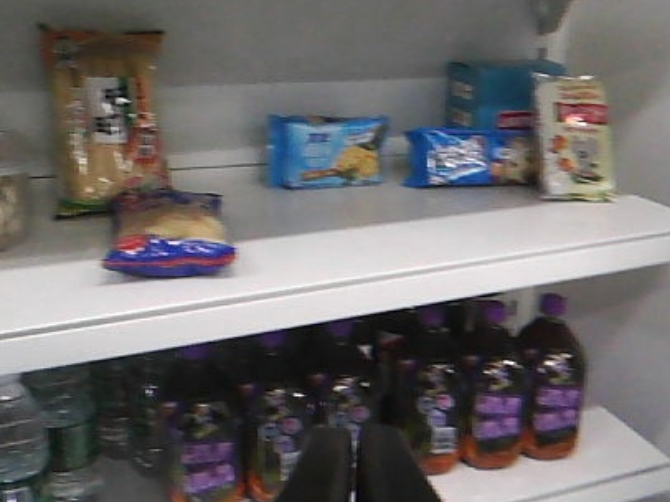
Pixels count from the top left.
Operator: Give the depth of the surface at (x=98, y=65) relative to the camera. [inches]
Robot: 34.9 inches.
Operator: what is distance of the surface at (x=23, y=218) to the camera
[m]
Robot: 0.799 meters.
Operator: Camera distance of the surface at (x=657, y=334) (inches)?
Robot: 49.8 inches.
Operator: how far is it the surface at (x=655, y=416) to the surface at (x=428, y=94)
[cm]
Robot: 63.7 centimeters.
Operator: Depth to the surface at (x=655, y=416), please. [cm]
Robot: 129.2 centimeters.
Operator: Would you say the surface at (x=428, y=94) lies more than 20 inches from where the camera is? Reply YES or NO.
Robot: YES.
